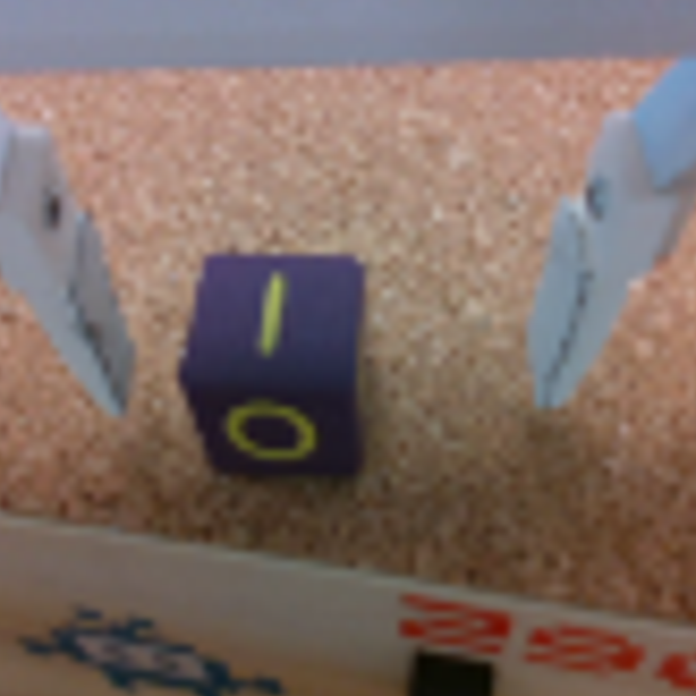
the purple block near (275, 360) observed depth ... 18cm.
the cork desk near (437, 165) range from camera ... 26cm.
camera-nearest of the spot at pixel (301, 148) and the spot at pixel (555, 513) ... The spot at pixel (555, 513).
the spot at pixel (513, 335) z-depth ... 22cm.
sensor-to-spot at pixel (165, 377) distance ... 22cm.
